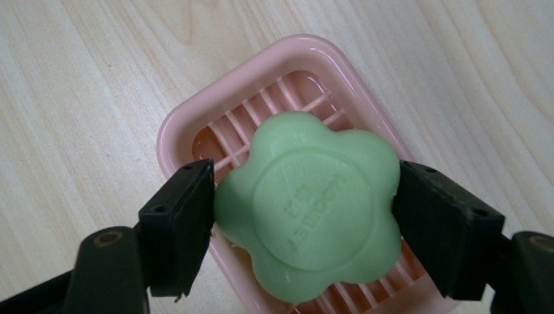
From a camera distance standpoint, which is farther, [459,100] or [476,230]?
[459,100]

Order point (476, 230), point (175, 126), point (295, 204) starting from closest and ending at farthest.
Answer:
point (476, 230), point (295, 204), point (175, 126)

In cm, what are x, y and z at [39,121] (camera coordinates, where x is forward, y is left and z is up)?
(14.9, 12.5, 1.9)

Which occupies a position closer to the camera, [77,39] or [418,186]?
[418,186]

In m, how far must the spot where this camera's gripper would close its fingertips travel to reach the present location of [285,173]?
0.023

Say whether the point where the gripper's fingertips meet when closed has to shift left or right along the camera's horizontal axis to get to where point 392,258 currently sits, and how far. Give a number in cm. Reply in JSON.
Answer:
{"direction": "right", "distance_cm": 2.7}

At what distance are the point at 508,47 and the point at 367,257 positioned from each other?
126mm

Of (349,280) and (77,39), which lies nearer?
(349,280)

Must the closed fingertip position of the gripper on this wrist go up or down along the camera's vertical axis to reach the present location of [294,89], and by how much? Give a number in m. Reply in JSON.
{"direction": "up", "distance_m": 0.036}

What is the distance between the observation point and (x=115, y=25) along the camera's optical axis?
147 mm

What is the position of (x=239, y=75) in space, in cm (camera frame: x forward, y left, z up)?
(11.1, 1.4, 3.2)

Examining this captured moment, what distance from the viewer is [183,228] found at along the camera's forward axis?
0.069 m

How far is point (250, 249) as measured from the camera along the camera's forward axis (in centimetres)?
9.5

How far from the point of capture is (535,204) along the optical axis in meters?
0.134

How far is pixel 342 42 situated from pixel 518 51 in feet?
0.272

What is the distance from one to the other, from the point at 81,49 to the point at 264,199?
0.134m

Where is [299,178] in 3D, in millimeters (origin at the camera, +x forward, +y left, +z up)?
(90, -7, -7)

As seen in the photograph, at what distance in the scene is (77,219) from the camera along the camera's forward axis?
5.80 inches

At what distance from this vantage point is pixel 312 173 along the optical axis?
0.295ft

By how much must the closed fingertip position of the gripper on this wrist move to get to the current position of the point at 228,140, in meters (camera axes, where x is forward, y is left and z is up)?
(0.014, 0.030, 0.014)

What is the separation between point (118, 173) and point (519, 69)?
0.671 ft

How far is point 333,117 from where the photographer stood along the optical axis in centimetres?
12.3

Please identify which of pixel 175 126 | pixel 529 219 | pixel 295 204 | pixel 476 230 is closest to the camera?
pixel 476 230

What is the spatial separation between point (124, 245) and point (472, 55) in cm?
16.3

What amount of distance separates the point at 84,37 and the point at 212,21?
2.71 inches

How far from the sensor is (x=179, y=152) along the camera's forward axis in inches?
4.44

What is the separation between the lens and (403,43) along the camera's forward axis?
13.8 centimetres
